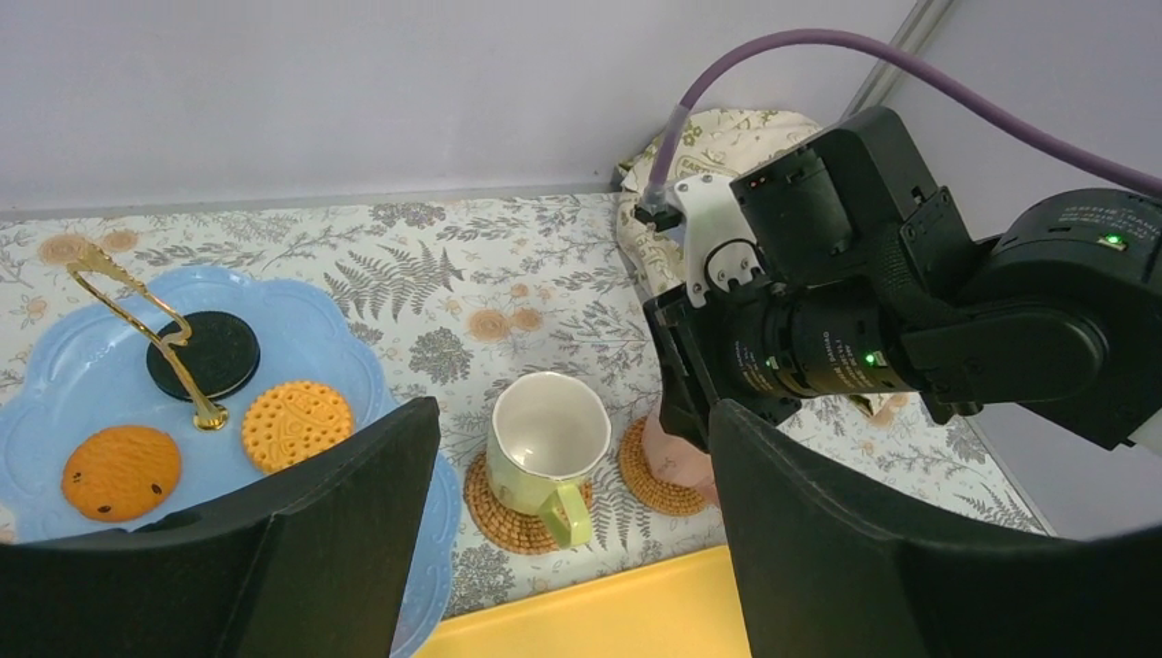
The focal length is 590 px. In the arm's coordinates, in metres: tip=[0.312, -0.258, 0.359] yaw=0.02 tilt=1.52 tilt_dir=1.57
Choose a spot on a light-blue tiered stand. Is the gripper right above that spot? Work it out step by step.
Light-blue tiered stand: pixel (55, 370)
Going straight down, the gripper lands at: (464, 644)
Error right in the picture ≈ -0.207 m
Error up in the picture ≈ 0.069 m
Picture right, in the arm's axes = (cos(yaw), sin(yaw)) = (cos(0.02), sin(0.02)) = (1.000, 0.020)
Picture up, in the arm's axes = (-sin(yaw), cos(yaw)) = (-0.020, 1.000)
Move = error right · picture right + error up · picture up = -0.207 · (1.000, 0.020) + 0.069 · (-0.020, 1.000) = (-0.208, 0.065) m
New position = tip + move = (0.312, -0.258) + (-0.208, 0.065) = (0.104, -0.193) m
Distance to move = √((-0.208)² + 0.065²) = 0.218 m
Lined up (within 0.02 m)? 0.218 ≥ 0.02, so no
